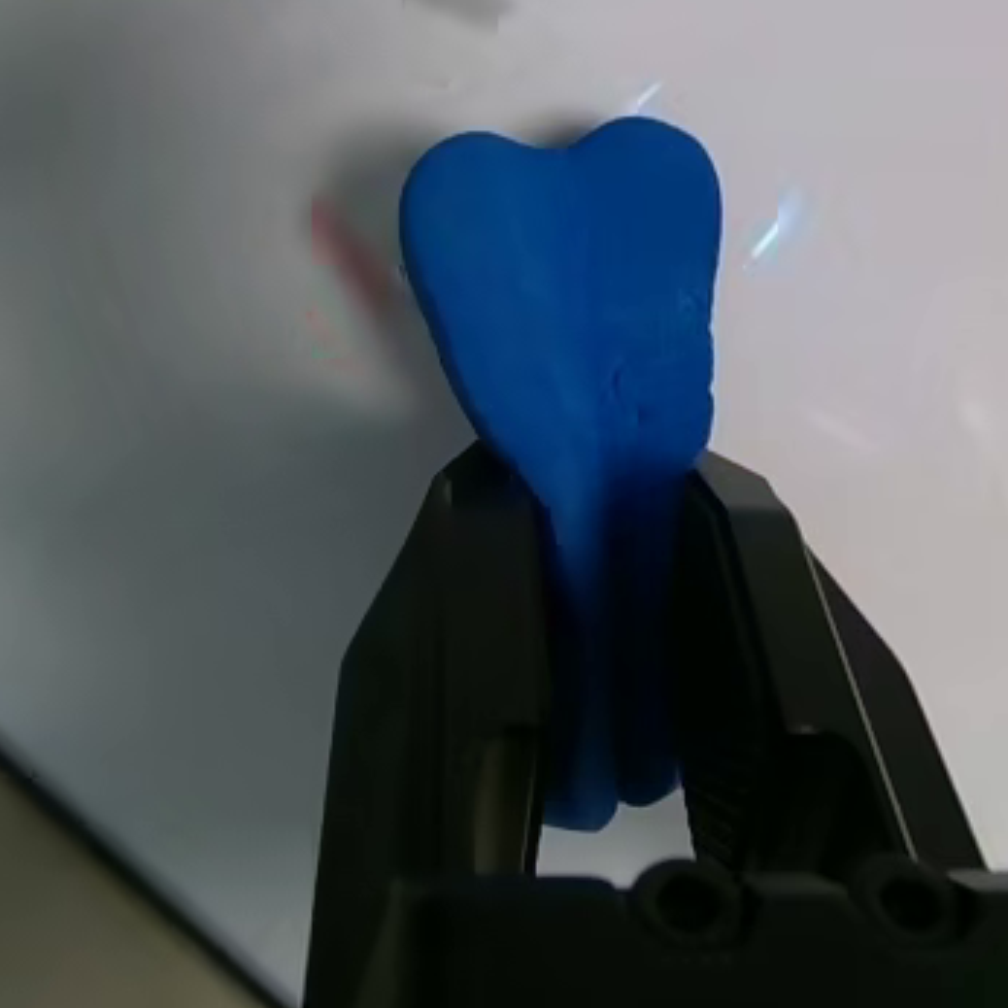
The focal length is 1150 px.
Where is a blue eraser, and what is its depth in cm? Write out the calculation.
Location: (563, 260)
Opposite edges: (554, 150), (615, 805)
Apparent size = sqrt((615 - 554)^2 + (805 - 150)^2) = 658 px
Real size ≈ 7.0 cm
Distance from the camera = focal length * real size / apparent size = 1150 * 7.0 / 658 = 12.2 cm
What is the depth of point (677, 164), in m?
0.121
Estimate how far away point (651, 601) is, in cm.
12.2
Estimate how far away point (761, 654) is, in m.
0.094
